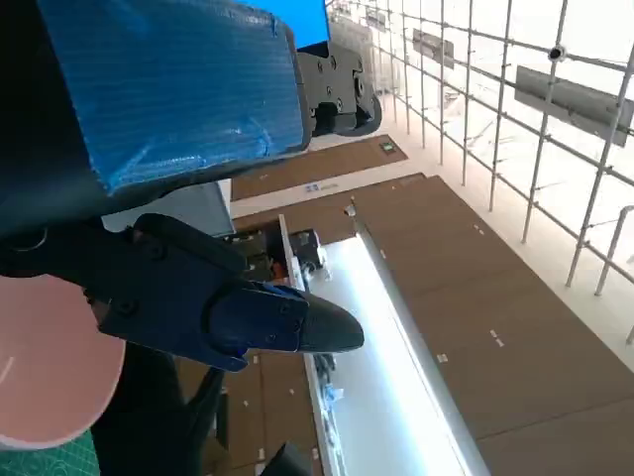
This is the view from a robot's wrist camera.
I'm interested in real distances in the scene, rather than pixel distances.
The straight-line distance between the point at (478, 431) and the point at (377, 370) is 0.67 metres.
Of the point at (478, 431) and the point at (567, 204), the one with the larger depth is the point at (567, 204).
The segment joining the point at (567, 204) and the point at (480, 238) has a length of 0.63 metres.
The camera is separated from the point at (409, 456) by 1.90 metres.
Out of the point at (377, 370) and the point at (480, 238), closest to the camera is the point at (377, 370).
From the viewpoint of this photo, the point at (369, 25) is 4.75 metres away.
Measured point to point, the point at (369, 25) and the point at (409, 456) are 4.69 metres apart.
